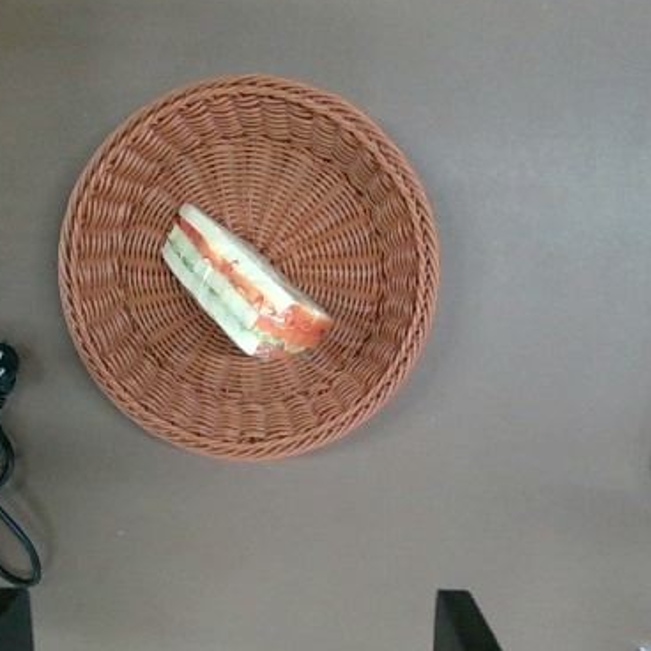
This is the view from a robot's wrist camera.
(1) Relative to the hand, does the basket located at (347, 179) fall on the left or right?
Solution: Right, no doubt.
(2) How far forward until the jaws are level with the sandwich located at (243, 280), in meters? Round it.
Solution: About 0.33 meters along the axis.
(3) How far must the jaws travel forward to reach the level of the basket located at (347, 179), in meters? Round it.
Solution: 0.42 meters more.
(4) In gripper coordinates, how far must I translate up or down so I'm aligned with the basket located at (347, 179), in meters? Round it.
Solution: Move the gripper 0.15 meters up.
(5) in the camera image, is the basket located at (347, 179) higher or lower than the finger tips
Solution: In the camera image, the basket located at (347, 179) appears higher than the finger tips.
